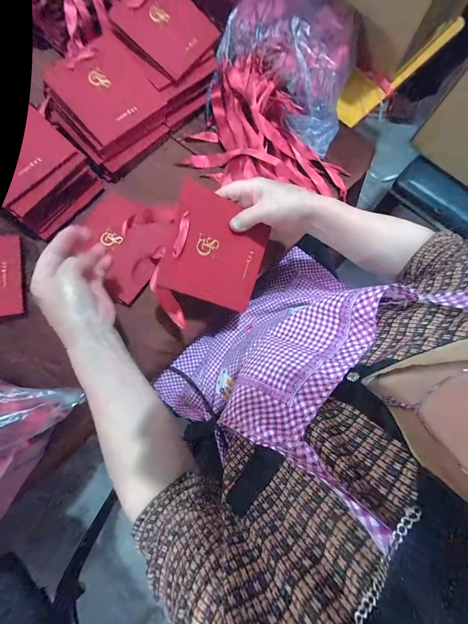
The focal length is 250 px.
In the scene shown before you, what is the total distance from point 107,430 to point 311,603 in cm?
22.2

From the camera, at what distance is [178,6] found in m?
0.44

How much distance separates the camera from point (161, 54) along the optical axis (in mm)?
483

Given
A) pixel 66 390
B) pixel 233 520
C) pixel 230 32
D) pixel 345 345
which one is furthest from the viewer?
pixel 230 32

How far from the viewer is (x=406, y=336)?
0.22 m

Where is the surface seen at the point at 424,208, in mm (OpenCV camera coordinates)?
(437, -237, 578)

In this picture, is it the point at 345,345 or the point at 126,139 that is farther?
the point at 126,139

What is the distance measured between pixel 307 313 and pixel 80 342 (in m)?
0.25

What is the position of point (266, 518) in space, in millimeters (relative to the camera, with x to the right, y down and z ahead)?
(21, 137, 167)

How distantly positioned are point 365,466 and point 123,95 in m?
0.62

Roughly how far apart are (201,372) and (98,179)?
39.2 centimetres

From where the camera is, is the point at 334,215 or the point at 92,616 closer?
the point at 334,215

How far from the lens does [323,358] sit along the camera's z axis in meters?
0.24

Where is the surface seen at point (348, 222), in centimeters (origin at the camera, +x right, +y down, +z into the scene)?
(16.1, -12.6, 35.5)

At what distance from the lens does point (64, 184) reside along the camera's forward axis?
0.43 m

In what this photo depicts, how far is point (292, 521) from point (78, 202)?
538mm

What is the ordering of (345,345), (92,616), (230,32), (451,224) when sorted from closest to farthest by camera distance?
(345,345) → (92,616) → (230,32) → (451,224)

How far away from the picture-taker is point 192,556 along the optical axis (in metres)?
0.18

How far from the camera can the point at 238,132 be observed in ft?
1.54

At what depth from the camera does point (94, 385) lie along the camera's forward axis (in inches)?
10.50

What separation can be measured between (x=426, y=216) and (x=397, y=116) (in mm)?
934

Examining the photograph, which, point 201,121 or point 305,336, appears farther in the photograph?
point 201,121

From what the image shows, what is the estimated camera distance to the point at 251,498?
0.608ft
